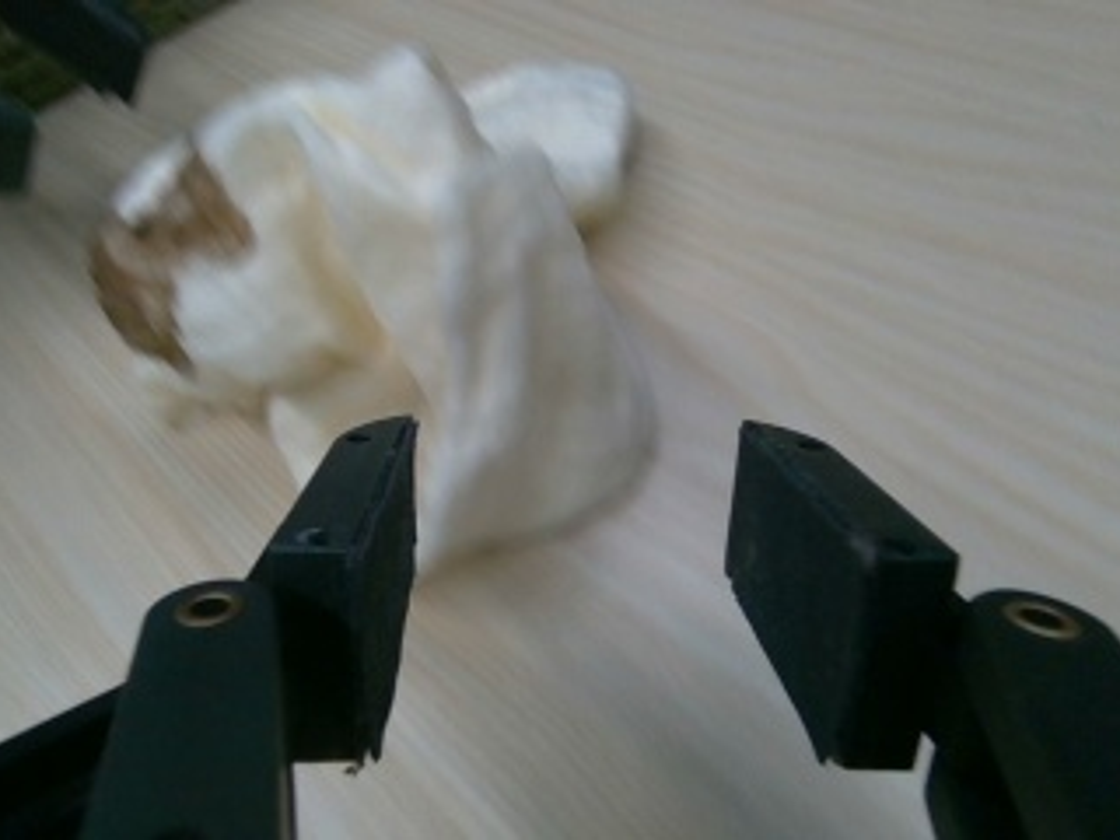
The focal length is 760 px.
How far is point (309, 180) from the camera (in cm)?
16.0
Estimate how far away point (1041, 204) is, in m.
0.203
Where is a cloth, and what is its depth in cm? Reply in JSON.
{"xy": [460, 313], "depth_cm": 15.2}
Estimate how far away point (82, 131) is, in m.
0.309
